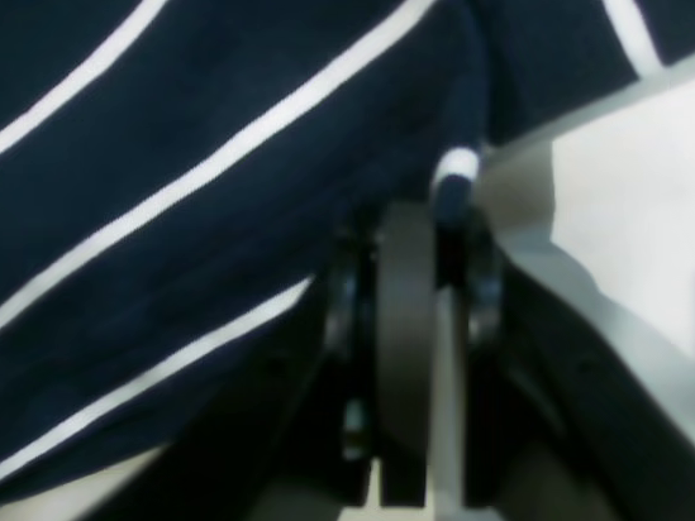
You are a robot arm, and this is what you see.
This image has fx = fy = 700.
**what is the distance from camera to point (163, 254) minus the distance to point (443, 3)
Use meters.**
~0.033 m

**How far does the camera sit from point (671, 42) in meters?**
~0.111 m

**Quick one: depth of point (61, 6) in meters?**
~0.157 m

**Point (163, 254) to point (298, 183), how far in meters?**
~0.039 m

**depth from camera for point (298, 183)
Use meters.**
~0.136 m

